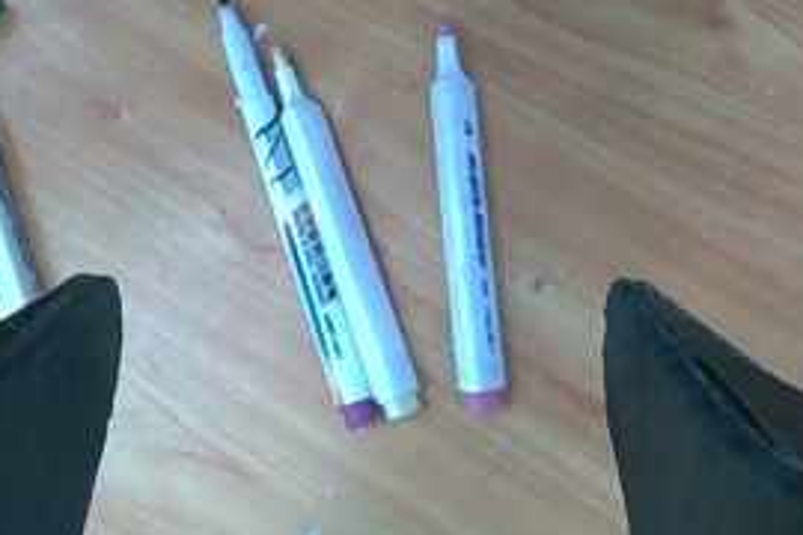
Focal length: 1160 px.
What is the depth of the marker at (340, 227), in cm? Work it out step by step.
Actual size ≈ 11.3 cm
Edges: (279, 47), (406, 418)
Size in pixels = sqrt((406 - 279)^2 + (418 - 47)^2) = 392 px
Distance from the camera = focal length * actual size / size in pixels = 1160 * 11.3 / 392 = 33.4 cm
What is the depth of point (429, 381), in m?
0.332
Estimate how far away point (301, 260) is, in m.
0.333
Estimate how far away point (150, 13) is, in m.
0.357
